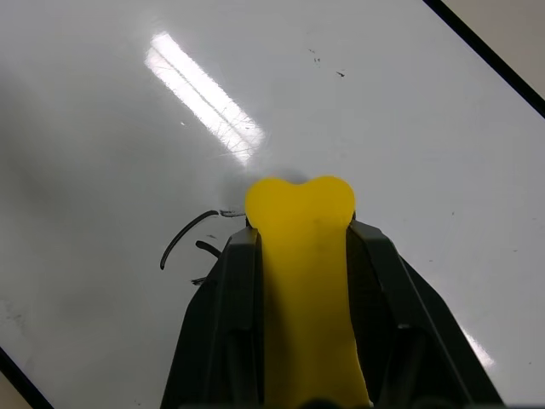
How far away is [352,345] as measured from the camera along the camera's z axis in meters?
0.083

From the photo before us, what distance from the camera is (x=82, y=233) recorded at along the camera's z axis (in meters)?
0.106

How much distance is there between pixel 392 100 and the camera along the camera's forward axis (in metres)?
0.112

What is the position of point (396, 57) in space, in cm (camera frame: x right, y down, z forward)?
(4.3, -5.0, 11.3)

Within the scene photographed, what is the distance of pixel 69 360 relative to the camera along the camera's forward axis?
10.3 cm

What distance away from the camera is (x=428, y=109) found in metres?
0.112

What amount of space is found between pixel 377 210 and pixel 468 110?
0.047 m

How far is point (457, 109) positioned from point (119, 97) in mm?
113

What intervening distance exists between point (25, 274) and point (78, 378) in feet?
0.120

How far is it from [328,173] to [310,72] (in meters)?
0.034

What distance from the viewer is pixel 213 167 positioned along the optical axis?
0.356 feet

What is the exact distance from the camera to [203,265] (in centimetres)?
10.6

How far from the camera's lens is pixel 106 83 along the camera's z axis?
4.29 inches

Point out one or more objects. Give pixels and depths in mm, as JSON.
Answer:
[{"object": "board", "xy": [409, 128], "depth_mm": 111}, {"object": "yellow eraser", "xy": [302, 256], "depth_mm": 86}]

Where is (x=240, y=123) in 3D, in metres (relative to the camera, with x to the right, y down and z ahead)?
(-0.009, -0.026, 0.110)
